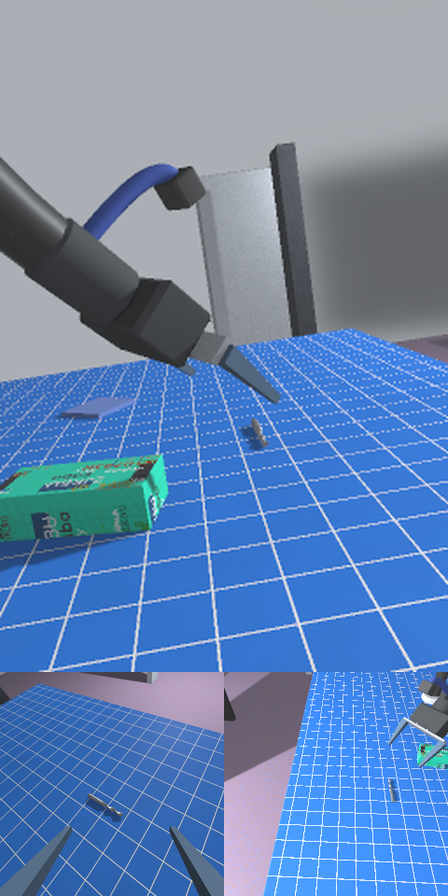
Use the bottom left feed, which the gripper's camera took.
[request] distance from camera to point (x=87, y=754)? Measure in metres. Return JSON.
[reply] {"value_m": 0.319}
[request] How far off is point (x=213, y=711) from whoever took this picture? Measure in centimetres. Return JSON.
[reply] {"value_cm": 149.4}
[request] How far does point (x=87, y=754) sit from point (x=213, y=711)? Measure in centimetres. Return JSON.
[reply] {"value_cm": 193.8}
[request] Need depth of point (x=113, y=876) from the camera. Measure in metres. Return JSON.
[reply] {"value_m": 0.186}
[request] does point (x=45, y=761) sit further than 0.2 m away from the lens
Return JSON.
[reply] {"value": true}
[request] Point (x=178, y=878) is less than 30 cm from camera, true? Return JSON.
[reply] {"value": true}
